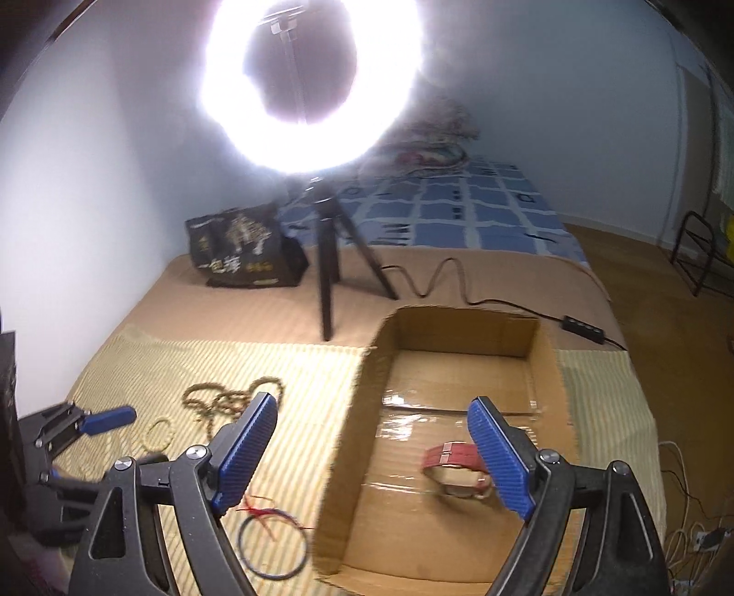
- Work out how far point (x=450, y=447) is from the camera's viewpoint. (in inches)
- 7.1 inches.
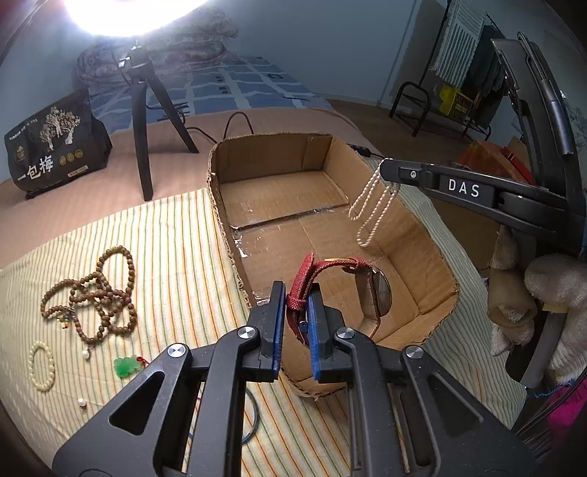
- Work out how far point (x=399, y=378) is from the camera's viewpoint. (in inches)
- 2.4 inches.
